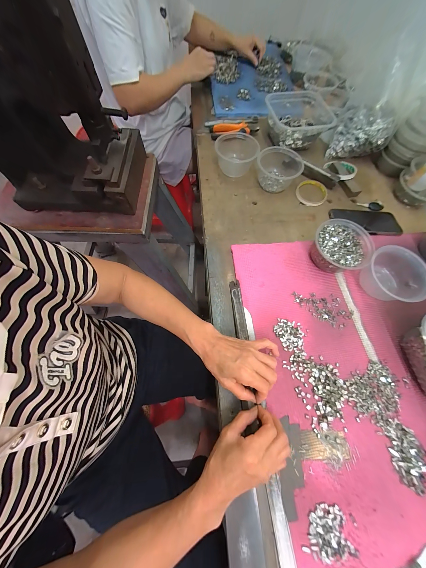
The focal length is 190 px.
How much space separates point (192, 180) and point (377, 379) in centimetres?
147.7

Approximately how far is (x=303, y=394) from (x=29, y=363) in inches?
15.08

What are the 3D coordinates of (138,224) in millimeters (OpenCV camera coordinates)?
(-201, -160, 503)

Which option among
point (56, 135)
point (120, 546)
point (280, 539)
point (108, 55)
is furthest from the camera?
point (108, 55)

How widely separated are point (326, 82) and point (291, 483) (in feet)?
3.838

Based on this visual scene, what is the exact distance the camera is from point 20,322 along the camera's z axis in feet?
0.606

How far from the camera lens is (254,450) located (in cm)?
23.8

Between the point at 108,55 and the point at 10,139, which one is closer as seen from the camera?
the point at 10,139

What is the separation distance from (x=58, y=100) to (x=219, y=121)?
44.4 centimetres

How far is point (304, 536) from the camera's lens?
0.259 meters

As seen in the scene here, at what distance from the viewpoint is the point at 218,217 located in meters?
0.476

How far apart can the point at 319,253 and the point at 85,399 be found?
0.471 m

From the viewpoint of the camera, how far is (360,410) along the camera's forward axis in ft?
1.042

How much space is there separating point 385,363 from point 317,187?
0.448 m

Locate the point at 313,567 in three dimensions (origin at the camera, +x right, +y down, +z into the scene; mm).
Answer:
(133, 376, 248)

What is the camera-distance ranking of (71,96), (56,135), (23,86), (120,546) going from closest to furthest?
(120,546) → (23,86) → (71,96) → (56,135)

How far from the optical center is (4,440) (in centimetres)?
16.7

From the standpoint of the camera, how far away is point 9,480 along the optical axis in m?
0.171

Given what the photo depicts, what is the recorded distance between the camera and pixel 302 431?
306 mm

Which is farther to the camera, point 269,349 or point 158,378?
point 158,378

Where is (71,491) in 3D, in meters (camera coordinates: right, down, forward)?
(-0.277, 0.406, 0.366)

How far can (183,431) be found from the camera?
2.858 ft
